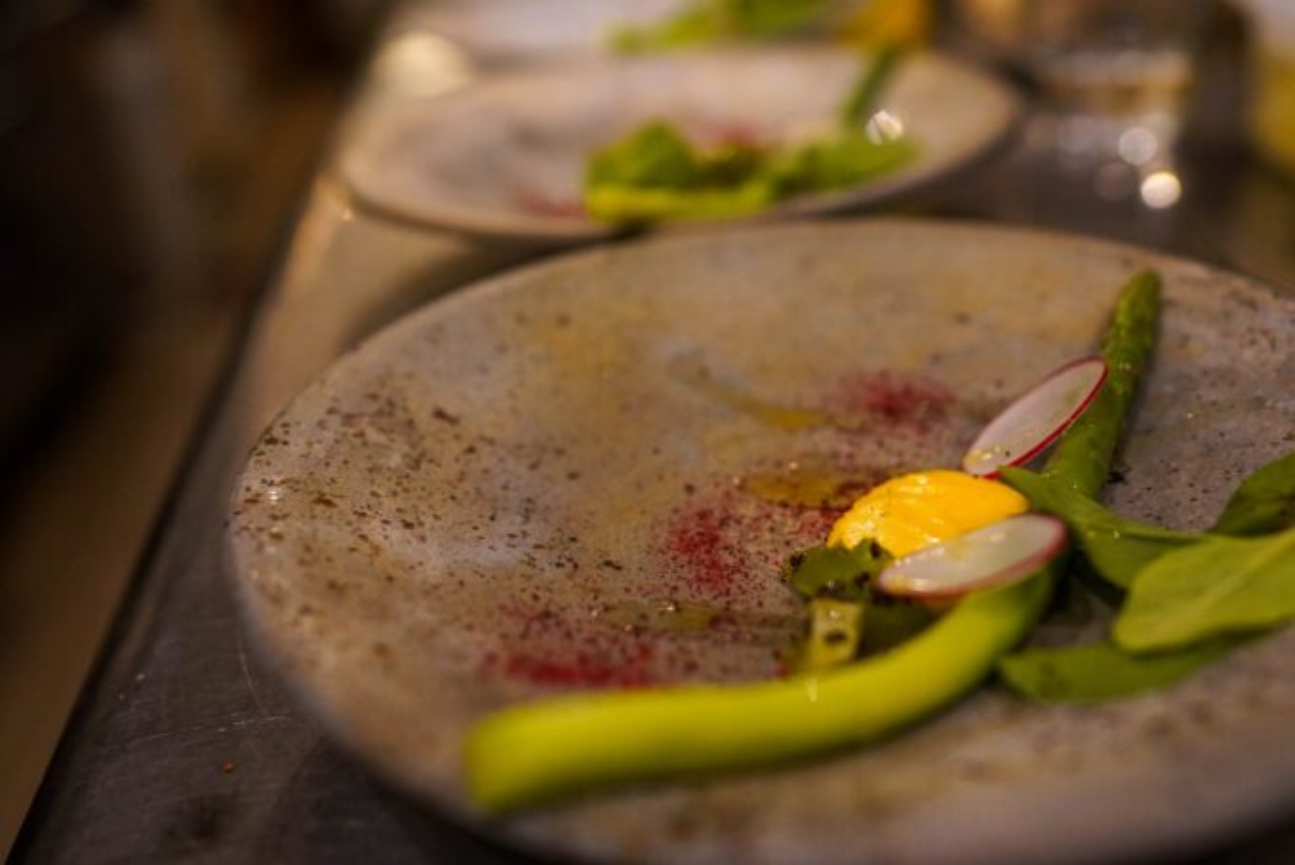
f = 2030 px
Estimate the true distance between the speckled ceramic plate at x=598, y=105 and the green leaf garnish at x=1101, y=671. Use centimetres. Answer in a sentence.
The direct distance between the speckled ceramic plate at x=598, y=105 and the green leaf garnish at x=1101, y=671 works out to 44.4 centimetres.
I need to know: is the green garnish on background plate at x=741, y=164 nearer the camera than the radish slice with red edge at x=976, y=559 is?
no
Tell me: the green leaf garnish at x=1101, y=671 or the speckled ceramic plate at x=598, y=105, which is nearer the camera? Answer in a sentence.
For the green leaf garnish at x=1101, y=671 versus the speckled ceramic plate at x=598, y=105, closer to the camera is the green leaf garnish.
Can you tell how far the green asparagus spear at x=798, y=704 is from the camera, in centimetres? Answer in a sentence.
The range from the camera to the green asparagus spear at x=798, y=704 is 36.9 centimetres.
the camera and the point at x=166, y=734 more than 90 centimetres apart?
no
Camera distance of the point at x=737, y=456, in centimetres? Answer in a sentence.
The z-distance from the camera to the point at x=737, y=456 is 50.4 centimetres.
